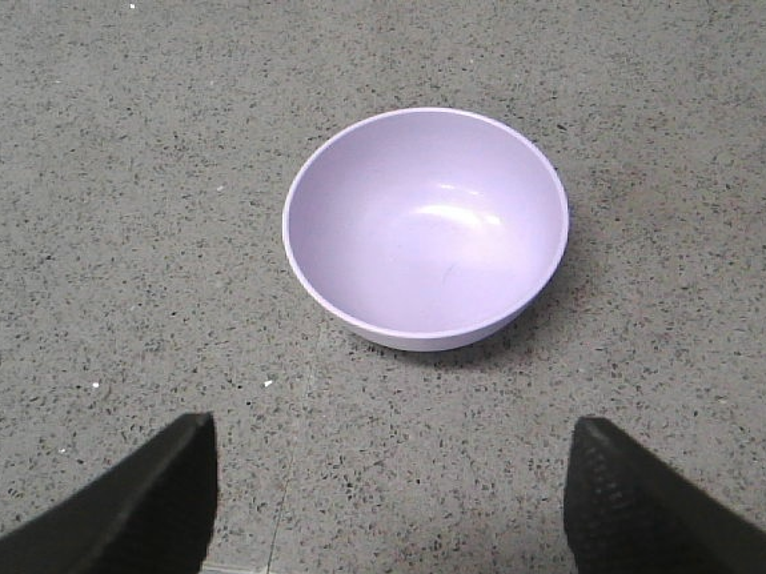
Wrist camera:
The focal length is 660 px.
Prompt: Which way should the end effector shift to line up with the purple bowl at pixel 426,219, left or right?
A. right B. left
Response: A.

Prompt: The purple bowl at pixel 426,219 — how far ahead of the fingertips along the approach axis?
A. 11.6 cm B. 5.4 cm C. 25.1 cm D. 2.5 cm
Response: C.

